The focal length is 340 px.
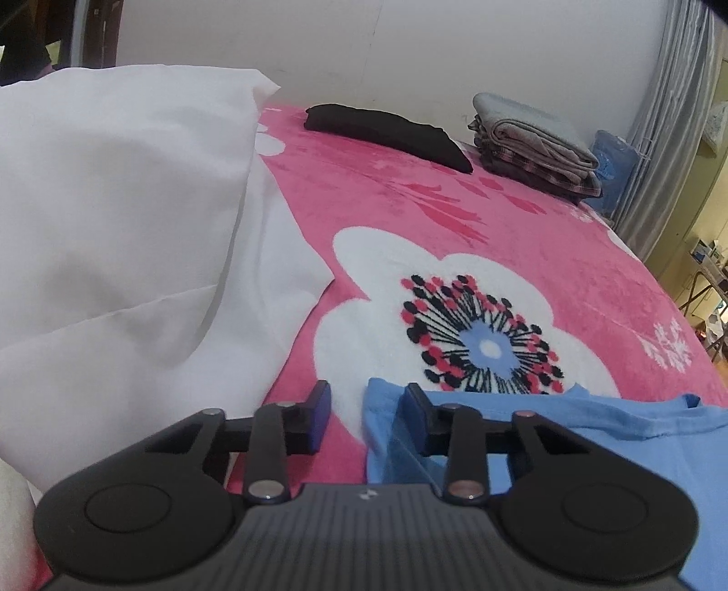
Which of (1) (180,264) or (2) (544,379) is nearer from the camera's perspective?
(1) (180,264)

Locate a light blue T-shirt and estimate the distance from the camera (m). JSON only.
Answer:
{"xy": [633, 448], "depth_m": 0.167}

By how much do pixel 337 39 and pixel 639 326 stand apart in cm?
137.2

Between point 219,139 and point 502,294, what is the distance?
0.238m

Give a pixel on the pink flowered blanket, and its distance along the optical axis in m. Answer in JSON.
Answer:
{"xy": [501, 218], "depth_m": 0.401}

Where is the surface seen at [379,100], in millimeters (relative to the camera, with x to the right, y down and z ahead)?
(53, -871, 1191)

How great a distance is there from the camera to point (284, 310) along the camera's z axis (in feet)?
0.603

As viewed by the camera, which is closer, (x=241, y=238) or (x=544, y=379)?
(x=241, y=238)

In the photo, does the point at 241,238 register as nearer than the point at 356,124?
Yes

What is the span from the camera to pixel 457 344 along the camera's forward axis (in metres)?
0.216

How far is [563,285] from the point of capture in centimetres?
31.8

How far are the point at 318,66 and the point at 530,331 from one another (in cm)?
134.8

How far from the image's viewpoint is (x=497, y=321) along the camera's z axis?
0.243 metres

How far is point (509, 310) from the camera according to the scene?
256mm

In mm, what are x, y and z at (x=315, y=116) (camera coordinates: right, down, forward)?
(-84, -331, 498)

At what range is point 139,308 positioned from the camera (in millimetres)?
109

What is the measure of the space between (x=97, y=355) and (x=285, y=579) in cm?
9.3

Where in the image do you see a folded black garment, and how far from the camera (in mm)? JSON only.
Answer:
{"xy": [387, 132], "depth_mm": 517}

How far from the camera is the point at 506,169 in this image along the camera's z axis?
0.565 m

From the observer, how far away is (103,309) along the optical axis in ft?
0.299
